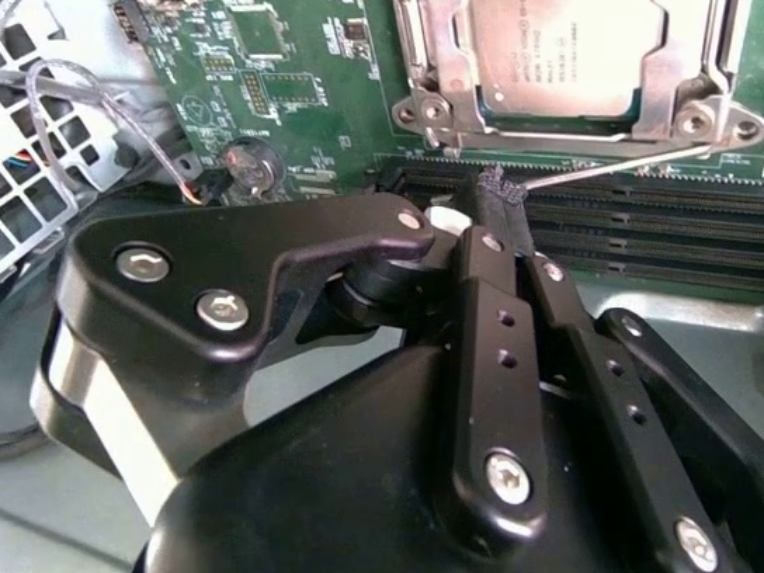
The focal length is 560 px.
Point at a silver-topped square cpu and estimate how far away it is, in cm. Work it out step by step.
Pixel: (559, 23)
Opposite edges: (473, 28), (661, 24)
Size in the image = √((661 − 473)² + (28 − 24)²) = 188 px
Physical size ≈ 4.4 cm
Depth = focal length × physical size ÷ size in the image = 560 × 4.4 ÷ 188 = 13.1 cm
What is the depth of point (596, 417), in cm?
8.4
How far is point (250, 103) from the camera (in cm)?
19.1
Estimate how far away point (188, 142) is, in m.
0.230
